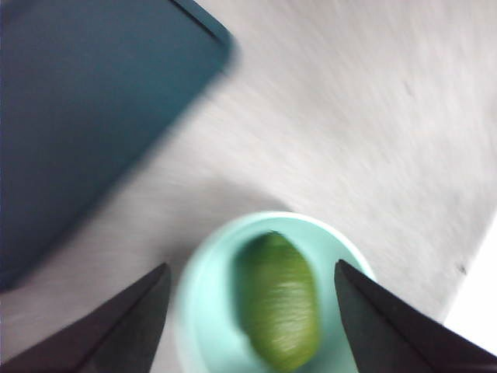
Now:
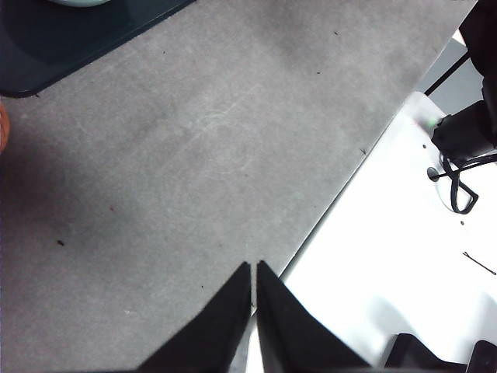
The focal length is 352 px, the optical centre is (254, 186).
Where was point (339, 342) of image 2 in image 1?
on the gripper
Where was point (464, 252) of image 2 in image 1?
out of view
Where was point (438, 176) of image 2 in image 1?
out of view
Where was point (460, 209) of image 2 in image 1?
out of view
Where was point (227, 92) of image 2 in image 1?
hidden
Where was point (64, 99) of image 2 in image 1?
[57, 281]
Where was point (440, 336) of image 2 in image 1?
out of view
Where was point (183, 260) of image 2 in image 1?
out of view
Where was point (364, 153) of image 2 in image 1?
[462, 271]
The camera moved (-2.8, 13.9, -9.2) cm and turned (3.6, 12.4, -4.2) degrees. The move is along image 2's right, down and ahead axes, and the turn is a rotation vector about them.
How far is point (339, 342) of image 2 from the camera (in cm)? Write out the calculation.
In image 1: it moves with the camera, so can't triangulate
Depth by eye ≈ 7.5 cm
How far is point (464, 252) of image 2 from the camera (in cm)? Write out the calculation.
In image 1: out of view, so can't triangulate
Depth by eye ≈ 43.0 cm
